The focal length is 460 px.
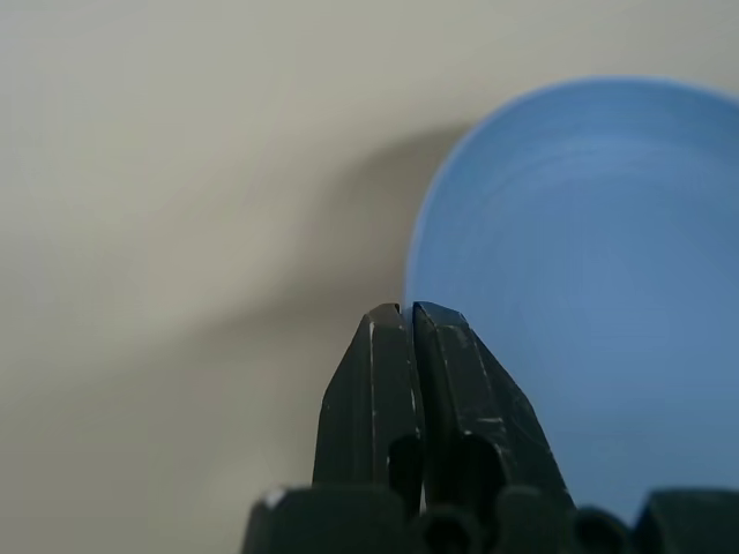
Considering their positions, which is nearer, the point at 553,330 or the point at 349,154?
the point at 553,330

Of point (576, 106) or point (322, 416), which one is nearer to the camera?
point (322, 416)

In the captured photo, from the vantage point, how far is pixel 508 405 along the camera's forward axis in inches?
2.69

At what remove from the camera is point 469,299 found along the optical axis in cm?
12.5

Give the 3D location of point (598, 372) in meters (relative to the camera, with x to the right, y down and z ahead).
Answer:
(0.063, 0.025, 0.124)

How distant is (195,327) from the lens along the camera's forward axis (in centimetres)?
12.8

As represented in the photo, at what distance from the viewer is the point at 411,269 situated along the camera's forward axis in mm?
114

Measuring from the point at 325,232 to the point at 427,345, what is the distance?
75mm

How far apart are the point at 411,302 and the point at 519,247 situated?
48 millimetres

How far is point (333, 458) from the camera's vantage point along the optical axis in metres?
0.06

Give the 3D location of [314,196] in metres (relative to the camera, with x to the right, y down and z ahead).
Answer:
(-0.018, -0.027, 0.149)

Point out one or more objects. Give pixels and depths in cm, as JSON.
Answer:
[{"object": "blue plate", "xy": [599, 287], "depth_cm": 13.4}]

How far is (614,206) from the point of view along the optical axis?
145 millimetres

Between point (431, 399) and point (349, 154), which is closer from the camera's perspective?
point (431, 399)

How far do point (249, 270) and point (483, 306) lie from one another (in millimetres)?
69

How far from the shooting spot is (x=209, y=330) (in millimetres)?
128

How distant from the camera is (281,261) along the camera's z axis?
0.458 ft
